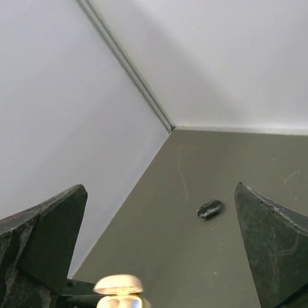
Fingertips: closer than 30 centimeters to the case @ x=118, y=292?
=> yes
